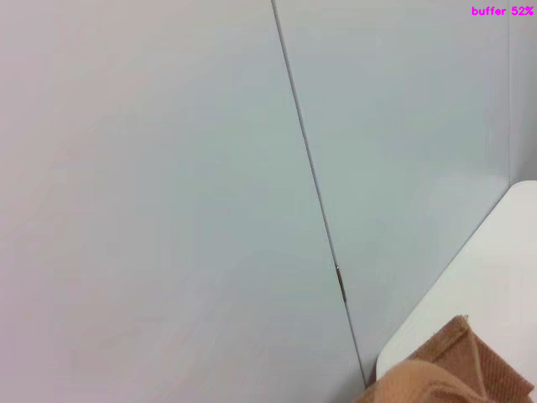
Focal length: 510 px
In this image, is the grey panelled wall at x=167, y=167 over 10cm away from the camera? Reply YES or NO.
YES
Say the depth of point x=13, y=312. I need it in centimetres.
~27.6cm
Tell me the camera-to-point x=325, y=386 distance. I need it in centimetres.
~52.4cm
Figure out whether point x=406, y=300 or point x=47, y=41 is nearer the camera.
Point x=47, y=41
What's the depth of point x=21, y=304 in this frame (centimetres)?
~27.8cm
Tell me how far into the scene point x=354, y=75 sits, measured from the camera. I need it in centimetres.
~43.6cm
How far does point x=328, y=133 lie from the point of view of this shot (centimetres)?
~43.0cm
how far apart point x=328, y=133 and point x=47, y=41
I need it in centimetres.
~23.9cm
